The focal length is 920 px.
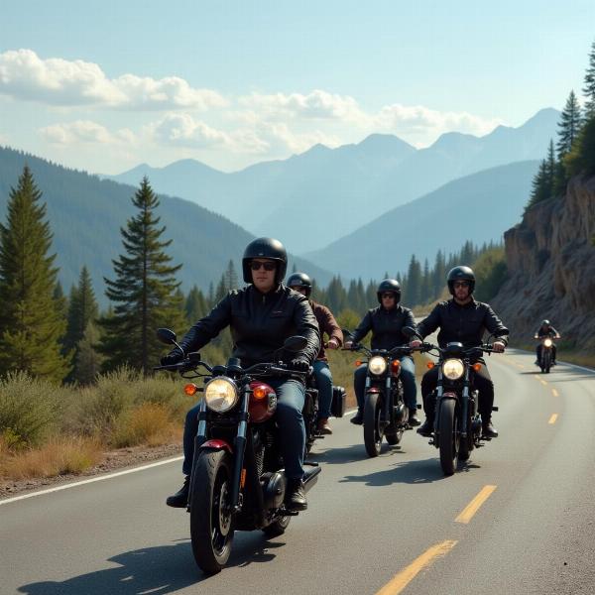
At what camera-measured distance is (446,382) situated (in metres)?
10.2

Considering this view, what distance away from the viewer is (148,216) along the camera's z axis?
64.0 meters

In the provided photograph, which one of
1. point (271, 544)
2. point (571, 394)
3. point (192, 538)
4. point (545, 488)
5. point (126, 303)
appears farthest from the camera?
point (126, 303)

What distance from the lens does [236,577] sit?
5.72 m

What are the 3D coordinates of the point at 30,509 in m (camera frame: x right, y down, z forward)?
(-2.32, 1.84, 7.98)

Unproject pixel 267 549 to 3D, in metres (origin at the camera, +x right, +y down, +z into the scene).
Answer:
(-0.21, 1.78, 6.50)

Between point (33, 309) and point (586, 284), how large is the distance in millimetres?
38166

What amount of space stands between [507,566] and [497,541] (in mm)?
741

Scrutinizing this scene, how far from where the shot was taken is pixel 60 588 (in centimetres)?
543

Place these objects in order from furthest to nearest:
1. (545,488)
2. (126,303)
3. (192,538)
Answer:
(126,303) > (545,488) > (192,538)

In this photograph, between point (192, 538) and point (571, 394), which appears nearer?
point (192, 538)

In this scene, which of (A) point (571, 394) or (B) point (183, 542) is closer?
(B) point (183, 542)

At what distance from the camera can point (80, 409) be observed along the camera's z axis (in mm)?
13914

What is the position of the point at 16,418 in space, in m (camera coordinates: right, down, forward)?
(-3.51, 1.52, 11.48)

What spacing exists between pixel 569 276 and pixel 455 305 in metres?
59.9

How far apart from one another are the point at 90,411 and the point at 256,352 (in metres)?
7.63

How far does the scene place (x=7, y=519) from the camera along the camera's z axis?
7.52 metres

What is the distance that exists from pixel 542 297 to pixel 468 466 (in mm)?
71006

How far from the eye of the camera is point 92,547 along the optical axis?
652 centimetres

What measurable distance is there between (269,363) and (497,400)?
51.5 ft

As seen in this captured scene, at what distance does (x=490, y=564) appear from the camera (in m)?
6.03

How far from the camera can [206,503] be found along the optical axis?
545 centimetres

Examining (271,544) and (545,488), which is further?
(545,488)
